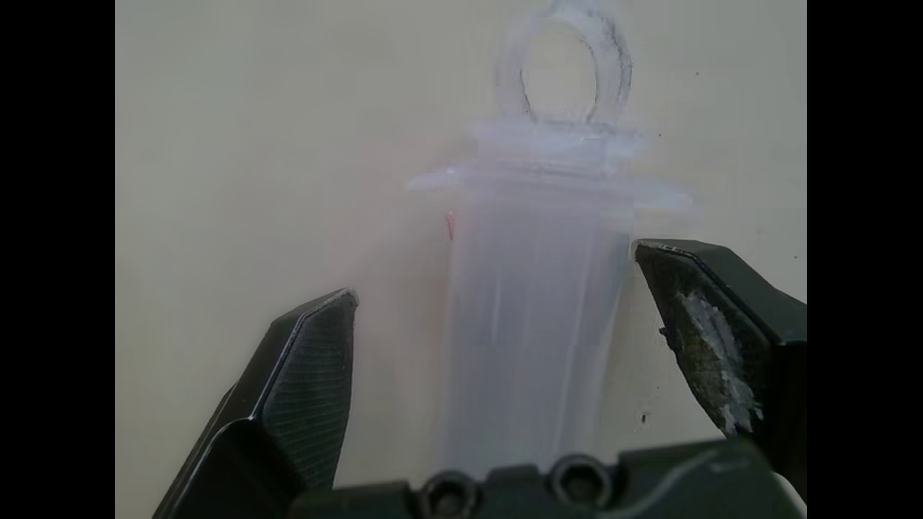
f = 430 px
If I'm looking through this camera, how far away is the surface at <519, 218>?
Around 3.5 inches
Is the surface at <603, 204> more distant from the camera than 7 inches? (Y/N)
N
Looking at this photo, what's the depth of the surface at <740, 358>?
Around 2.6 inches
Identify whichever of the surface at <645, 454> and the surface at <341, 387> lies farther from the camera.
The surface at <341, 387>
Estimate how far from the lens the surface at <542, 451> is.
Around 3.7 inches
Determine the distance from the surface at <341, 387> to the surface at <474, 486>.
Around 1.5 inches
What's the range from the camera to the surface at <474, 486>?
Around 2.3 inches
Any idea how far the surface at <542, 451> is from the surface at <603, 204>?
Around 2.2 inches
